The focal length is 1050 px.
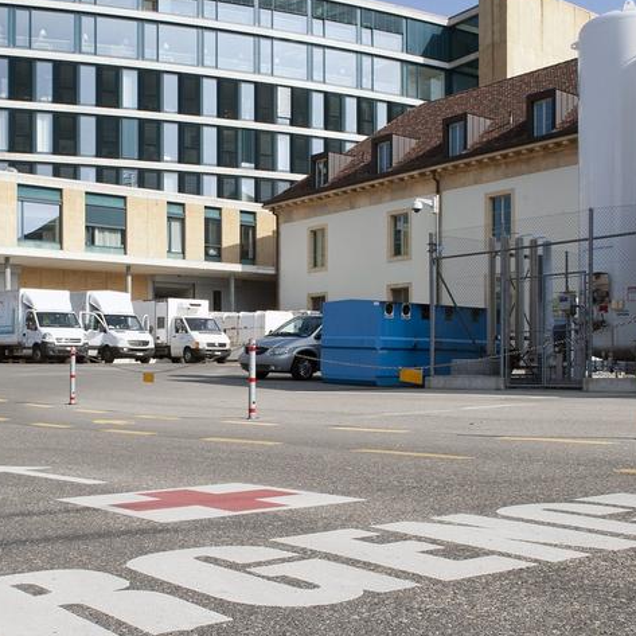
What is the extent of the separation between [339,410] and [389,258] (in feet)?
95.1

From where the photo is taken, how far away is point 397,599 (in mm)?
4131

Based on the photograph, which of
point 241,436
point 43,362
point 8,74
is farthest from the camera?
point 8,74

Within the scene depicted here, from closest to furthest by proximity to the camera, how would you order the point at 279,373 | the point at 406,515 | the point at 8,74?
the point at 406,515
the point at 279,373
the point at 8,74

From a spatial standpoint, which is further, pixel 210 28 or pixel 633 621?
pixel 210 28

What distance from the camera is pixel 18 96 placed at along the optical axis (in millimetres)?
62046

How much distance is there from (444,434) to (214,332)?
109ft

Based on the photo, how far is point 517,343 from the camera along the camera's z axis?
25316mm

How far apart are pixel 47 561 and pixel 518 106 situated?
3990 cm

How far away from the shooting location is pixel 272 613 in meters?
3.90

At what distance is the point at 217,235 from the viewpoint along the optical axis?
200ft

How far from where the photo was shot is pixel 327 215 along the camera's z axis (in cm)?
4975

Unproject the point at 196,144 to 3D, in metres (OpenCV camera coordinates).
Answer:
(-7.67, -10.99, 66.29)

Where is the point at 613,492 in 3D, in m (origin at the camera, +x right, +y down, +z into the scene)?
(1.97, 1.17, 7.06)

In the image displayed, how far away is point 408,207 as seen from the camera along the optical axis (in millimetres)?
45078

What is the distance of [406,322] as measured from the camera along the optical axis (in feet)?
85.7

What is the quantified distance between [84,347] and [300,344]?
17.5 metres

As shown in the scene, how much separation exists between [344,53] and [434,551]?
67239mm

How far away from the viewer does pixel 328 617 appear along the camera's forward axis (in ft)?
12.7

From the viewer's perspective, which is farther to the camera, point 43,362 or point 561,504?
point 43,362

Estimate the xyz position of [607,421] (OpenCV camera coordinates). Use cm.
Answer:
(384, 138, 1405)

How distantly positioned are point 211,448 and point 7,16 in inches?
2256

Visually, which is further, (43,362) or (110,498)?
(43,362)
